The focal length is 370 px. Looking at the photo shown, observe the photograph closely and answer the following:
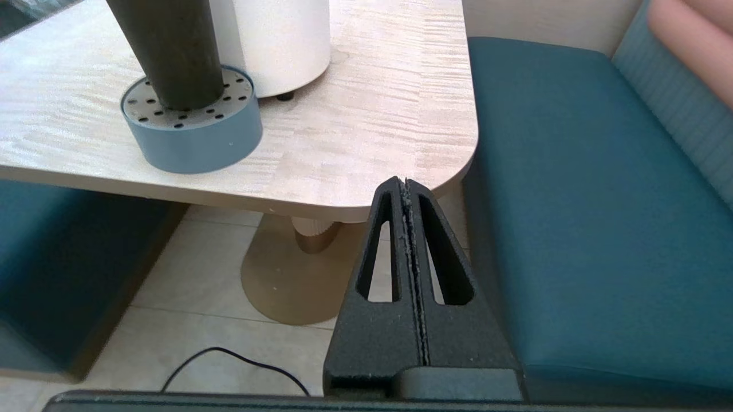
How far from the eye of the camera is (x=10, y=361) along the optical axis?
29.87 inches

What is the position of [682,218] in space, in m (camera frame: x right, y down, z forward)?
(0.571, 0.016, 0.652)

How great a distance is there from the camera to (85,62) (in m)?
0.494

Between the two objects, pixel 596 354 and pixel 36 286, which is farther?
pixel 36 286

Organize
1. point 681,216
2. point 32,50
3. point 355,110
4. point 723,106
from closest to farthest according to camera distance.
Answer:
point 355,110 < point 32,50 < point 681,216 < point 723,106

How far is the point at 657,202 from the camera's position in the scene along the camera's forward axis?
0.676m

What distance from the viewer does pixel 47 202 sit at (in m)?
0.710

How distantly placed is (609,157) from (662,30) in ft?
1.732

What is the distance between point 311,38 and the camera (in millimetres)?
406

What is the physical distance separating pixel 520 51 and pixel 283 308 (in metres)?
1.027

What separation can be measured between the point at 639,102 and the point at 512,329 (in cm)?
81.6

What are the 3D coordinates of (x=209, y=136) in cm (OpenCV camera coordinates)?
(-13.9, -6.4, 32.1)

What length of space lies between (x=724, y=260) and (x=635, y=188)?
17.9 cm

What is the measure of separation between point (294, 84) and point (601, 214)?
57.5 cm

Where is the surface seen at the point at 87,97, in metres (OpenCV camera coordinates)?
(-0.333, -0.134, 0.429)

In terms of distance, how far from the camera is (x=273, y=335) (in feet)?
2.982

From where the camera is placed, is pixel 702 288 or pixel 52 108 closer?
pixel 52 108

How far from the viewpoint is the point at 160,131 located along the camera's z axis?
302 millimetres

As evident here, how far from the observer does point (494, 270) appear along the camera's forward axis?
63.2 cm

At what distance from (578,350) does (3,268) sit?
0.922 metres

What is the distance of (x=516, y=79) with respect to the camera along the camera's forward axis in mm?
996

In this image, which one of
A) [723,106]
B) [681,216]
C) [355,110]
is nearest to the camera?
[355,110]

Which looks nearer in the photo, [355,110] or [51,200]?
[355,110]
